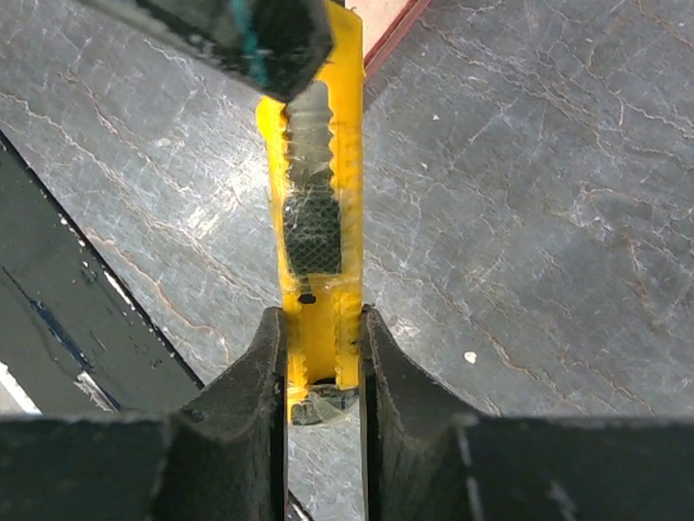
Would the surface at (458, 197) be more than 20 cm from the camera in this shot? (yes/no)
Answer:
yes
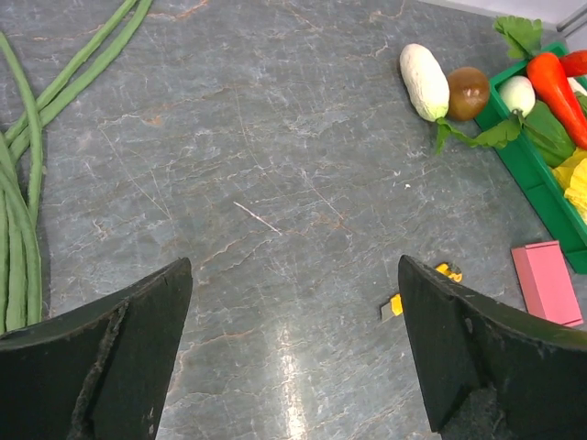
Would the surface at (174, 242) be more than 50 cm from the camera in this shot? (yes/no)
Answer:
no
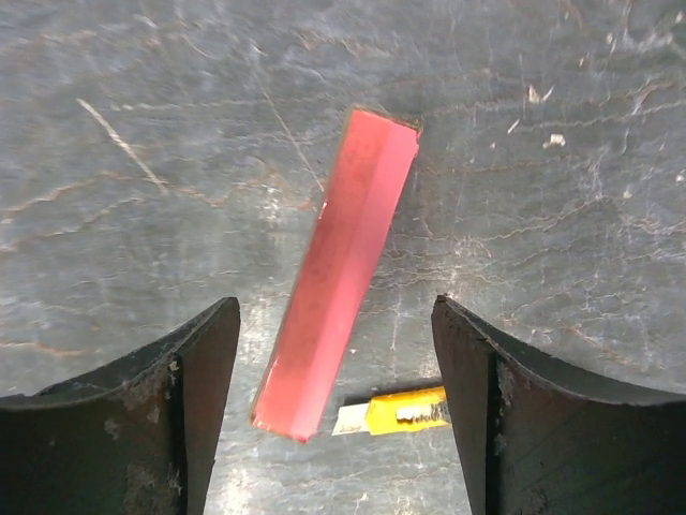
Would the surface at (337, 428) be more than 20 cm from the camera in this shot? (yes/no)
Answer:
yes
